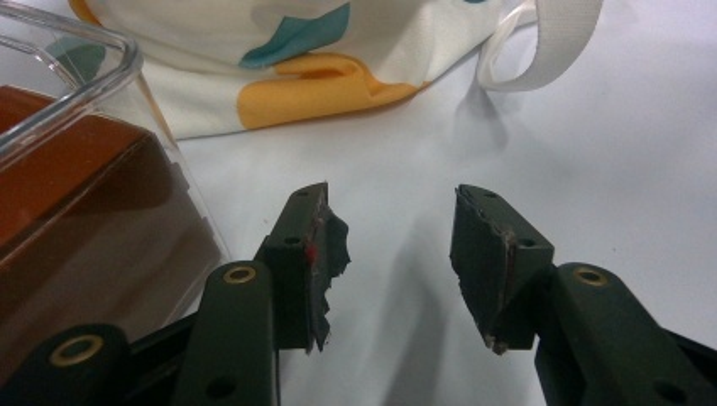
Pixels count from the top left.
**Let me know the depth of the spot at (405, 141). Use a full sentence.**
The scene depth at the spot at (405, 141) is 16.9 cm.

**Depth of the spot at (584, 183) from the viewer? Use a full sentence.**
Looking through the camera, the spot at (584, 183) is about 15.5 cm away.

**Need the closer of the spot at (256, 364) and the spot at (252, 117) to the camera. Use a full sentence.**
From the camera's viewpoint, the closer of the spot at (256, 364) and the spot at (252, 117) is the spot at (256, 364).

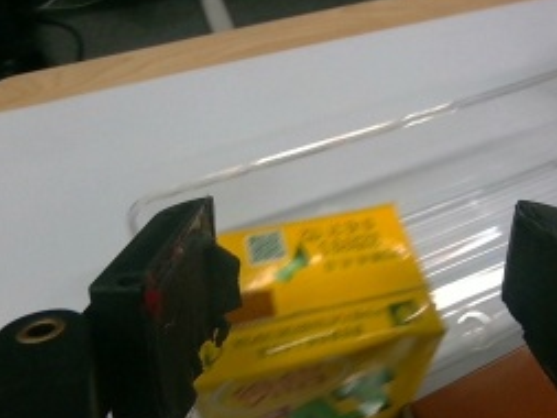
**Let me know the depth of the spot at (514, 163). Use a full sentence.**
The scene depth at the spot at (514, 163) is 29.2 cm.

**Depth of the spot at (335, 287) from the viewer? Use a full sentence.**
Looking through the camera, the spot at (335, 287) is about 11.9 cm away.

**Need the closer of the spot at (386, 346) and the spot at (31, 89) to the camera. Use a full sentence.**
From the camera's viewpoint, the closer of the spot at (386, 346) and the spot at (31, 89) is the spot at (386, 346).

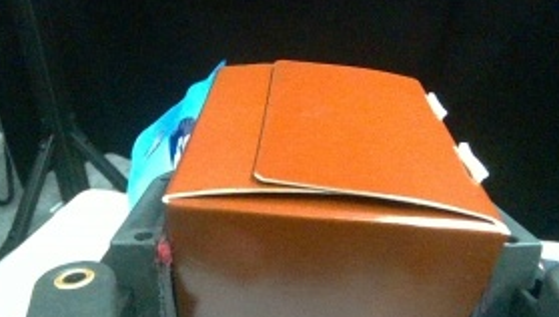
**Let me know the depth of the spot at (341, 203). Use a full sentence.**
The scene depth at the spot at (341, 203) is 7.2 cm.

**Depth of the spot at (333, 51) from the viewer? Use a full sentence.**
Looking through the camera, the spot at (333, 51) is about 112.0 cm away.

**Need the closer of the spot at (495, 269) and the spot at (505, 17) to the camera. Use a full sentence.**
From the camera's viewpoint, the closer of the spot at (495, 269) and the spot at (505, 17) is the spot at (495, 269).

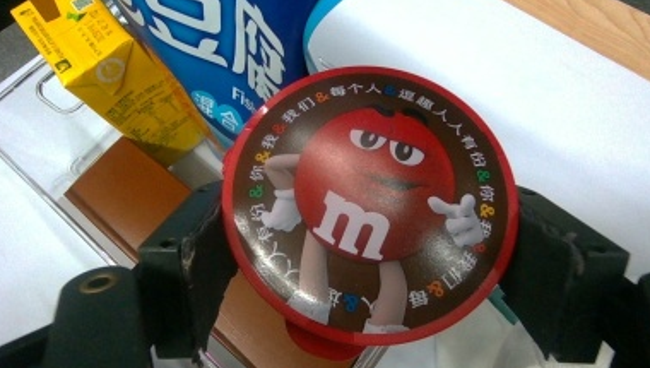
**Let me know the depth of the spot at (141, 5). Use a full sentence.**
The scene depth at the spot at (141, 5) is 14.6 cm.

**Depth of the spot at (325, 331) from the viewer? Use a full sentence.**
Looking through the camera, the spot at (325, 331) is about 7.4 cm away.

